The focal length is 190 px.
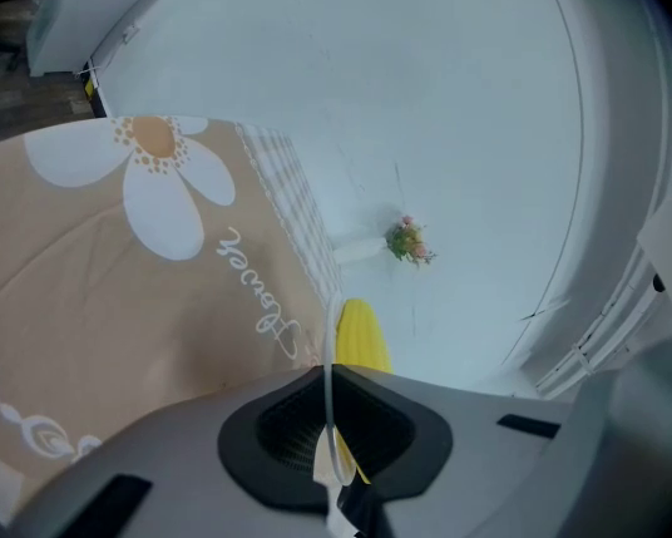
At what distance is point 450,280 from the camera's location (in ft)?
2.89

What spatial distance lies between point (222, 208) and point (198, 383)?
0.15m

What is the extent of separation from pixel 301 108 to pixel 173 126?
53.0 centimetres

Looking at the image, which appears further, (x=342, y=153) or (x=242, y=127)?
(x=342, y=153)

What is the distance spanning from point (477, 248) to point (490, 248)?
0.292 ft

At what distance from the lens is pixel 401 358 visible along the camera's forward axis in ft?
4.28

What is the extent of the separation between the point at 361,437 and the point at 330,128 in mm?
687

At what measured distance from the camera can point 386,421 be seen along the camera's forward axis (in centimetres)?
6.3

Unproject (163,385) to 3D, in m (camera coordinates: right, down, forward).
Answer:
(-0.088, 0.059, 0.065)

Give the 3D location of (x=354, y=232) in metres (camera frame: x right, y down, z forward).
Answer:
(0.071, -0.141, 0.728)

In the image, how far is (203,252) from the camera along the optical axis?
123 millimetres

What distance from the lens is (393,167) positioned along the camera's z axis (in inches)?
23.35

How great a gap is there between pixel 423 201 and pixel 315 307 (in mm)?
579

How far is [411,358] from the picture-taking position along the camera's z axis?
1.31 m

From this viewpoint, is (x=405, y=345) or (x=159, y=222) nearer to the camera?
(x=159, y=222)

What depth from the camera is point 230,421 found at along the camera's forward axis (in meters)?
0.05

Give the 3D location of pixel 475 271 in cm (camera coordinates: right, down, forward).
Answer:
(71.4, 0.8, 85.5)

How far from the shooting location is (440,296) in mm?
946

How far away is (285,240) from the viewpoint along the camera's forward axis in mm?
294

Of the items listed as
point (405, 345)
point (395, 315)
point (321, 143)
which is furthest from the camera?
point (405, 345)

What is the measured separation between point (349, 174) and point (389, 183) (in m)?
0.14

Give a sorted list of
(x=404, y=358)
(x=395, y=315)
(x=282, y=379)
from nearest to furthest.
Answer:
1. (x=282, y=379)
2. (x=395, y=315)
3. (x=404, y=358)

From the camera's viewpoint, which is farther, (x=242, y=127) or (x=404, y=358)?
(x=404, y=358)
